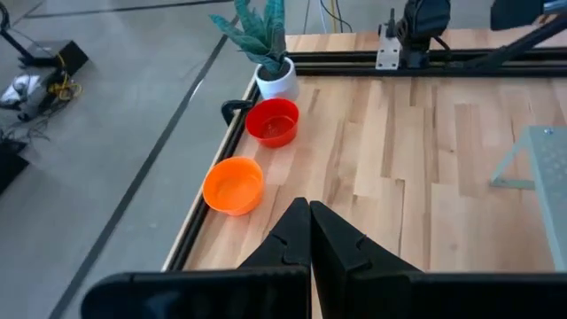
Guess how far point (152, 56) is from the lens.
276.9 centimeters
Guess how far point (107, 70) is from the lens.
278.2 centimeters
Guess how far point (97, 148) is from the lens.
215.3 centimeters
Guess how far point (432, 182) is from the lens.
50.7 centimeters
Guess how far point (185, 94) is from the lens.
229.7 centimeters
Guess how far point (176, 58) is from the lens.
264.5 centimeters
